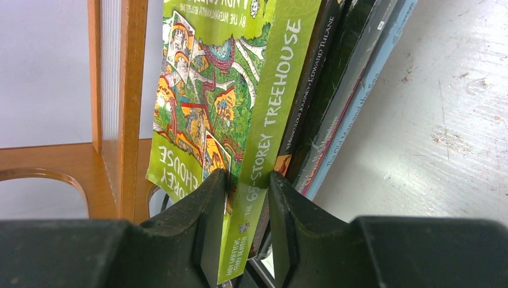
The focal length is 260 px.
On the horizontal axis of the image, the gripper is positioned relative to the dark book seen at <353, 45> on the left.
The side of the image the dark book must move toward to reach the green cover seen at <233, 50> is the left.
